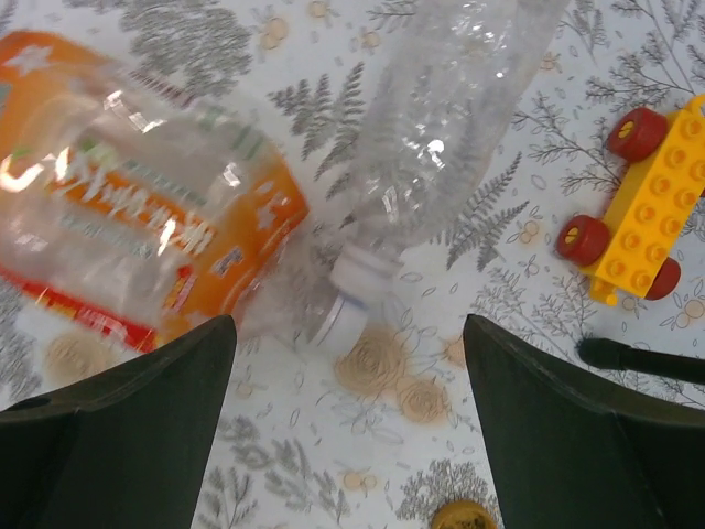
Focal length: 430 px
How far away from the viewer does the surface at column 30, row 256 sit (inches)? 7.3 inches
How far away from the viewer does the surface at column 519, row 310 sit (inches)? 10.2 inches
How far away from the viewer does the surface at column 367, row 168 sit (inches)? 9.7 inches
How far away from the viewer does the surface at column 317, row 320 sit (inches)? 8.3 inches
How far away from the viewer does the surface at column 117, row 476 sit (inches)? 3.1 inches
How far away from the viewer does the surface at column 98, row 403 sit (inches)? 3.0 inches
